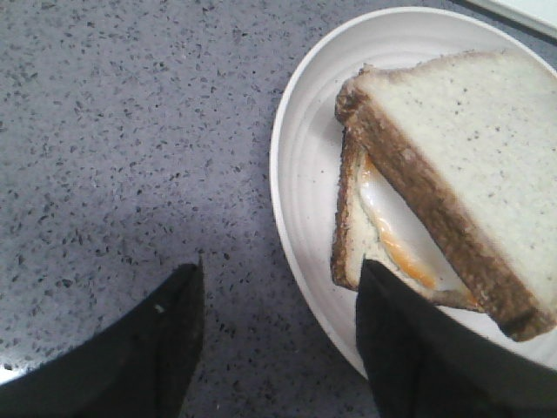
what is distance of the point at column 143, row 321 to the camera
I'd estimate 8.3 centimeters.

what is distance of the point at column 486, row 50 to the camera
I'd estimate 23.9 centimeters.

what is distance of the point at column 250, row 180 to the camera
I'd estimate 19.5 centimeters.

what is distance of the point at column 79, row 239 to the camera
I'd estimate 16.7 centimeters.

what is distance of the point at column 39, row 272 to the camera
I'd estimate 16.0 centimeters.

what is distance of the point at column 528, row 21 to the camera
I'd estimate 27.9 centimeters.

